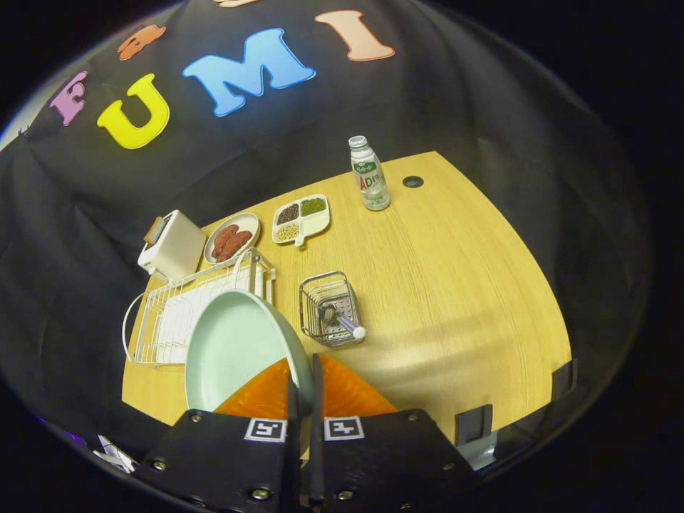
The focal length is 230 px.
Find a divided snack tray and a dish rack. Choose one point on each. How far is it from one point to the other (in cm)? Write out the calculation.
Divided snack tray: at (311, 223), depth ≈ 54.4 cm
Dish rack: at (175, 303), depth ≈ 58.7 cm
Difference across the image ≈ 46.2 cm
Depth difference = 58.7 − 54.4 = 4.3 cm
Straight-line distance = √(difference across the image² + depth difference²) = √(46.2² + 4.3²) = 46.4 cm
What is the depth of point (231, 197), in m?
0.808
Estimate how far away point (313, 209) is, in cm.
57.6
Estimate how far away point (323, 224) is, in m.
0.526
